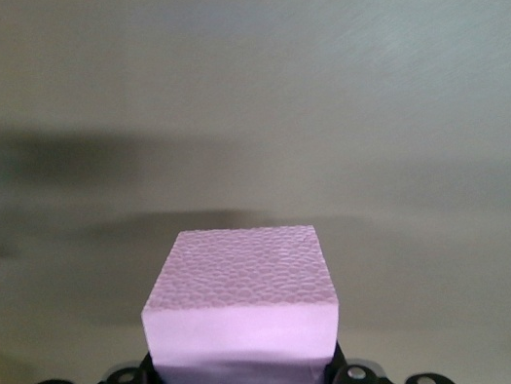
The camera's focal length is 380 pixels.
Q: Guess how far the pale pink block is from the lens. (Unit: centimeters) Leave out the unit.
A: 11.8
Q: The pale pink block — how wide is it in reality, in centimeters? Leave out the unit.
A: 5.8
